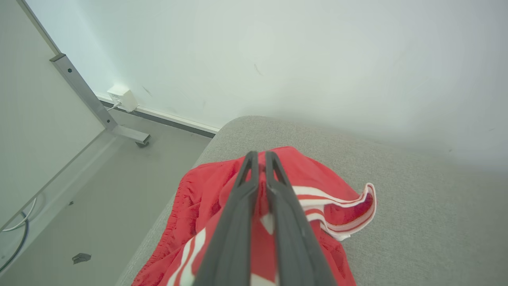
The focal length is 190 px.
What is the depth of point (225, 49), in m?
0.486
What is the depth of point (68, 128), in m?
0.631
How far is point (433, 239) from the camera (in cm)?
26.1
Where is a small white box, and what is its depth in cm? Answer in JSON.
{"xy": [123, 97], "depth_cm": 74.4}
